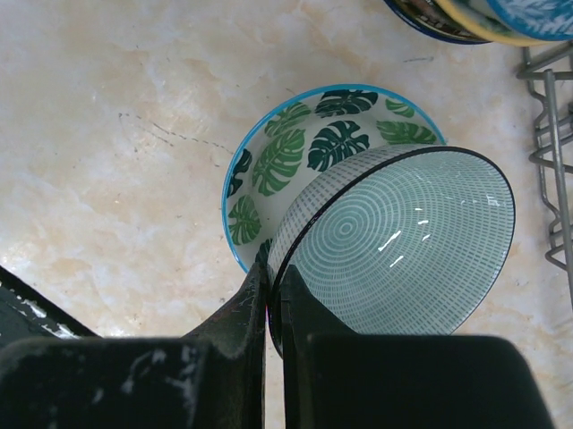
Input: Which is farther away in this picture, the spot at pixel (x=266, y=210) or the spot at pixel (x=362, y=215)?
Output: the spot at pixel (x=266, y=210)
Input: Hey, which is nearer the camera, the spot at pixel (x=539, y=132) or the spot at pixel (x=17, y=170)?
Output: the spot at pixel (x=17, y=170)
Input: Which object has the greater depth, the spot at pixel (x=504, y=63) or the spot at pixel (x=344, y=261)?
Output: the spot at pixel (x=504, y=63)
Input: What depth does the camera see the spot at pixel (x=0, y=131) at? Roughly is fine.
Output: 8 inches
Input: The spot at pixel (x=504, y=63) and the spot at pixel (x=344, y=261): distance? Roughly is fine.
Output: 7 inches
